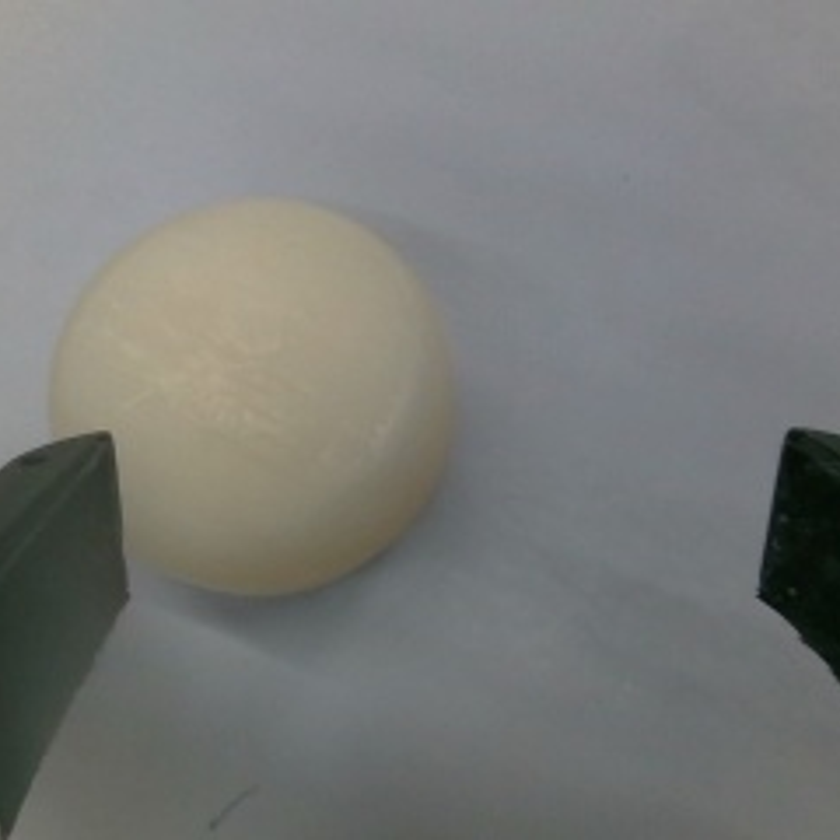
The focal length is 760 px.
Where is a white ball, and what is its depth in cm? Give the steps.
Location: (253, 358)
Endpoints: (163, 230), (359, 561)
Size in pixels = √((359 - 163)² + (561 - 230)²) = 385 px
True size ≈ 6.4 cm
Distance = focal length · true size / size in pixels = 760 · 6.4 / 385 = 12.6 cm
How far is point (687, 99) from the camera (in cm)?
17.1
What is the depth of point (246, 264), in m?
0.125
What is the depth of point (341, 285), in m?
0.124
